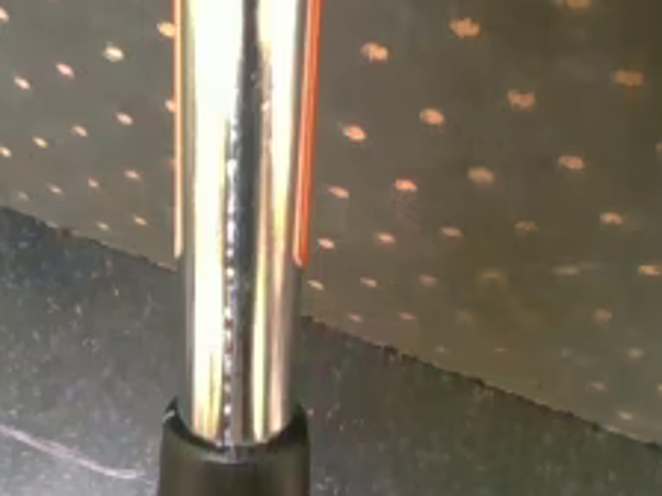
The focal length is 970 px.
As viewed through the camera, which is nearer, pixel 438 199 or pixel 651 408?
pixel 438 199

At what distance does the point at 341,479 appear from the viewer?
0.28 metres

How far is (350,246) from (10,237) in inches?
4.60

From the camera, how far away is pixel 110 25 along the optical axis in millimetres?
190

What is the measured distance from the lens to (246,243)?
0.235 feet

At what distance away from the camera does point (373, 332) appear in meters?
0.28

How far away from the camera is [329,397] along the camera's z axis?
28.4 centimetres

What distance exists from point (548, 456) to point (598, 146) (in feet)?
0.44

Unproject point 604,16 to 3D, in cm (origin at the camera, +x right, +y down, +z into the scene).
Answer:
(3.9, -3.3, 14.6)

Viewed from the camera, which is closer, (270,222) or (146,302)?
(270,222)

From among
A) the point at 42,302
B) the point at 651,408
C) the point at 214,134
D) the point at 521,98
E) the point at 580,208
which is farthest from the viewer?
the point at 42,302

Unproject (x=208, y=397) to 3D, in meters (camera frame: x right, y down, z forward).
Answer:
(-0.010, 0.012, 0.078)

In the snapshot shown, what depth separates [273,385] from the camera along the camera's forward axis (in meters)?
0.08

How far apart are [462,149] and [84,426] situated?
0.496 feet

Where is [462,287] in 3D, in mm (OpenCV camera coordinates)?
(31, 10, 237)

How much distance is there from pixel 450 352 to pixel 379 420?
29 millimetres

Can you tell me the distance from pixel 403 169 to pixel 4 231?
5.84 inches

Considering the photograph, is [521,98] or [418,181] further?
[418,181]

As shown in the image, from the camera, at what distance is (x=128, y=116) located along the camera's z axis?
0.22m

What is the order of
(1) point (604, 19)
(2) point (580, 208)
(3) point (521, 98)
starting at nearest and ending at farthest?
(1) point (604, 19) → (3) point (521, 98) → (2) point (580, 208)

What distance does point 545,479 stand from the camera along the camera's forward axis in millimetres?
279

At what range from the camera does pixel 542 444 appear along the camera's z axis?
28.2cm

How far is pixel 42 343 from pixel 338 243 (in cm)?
10.4
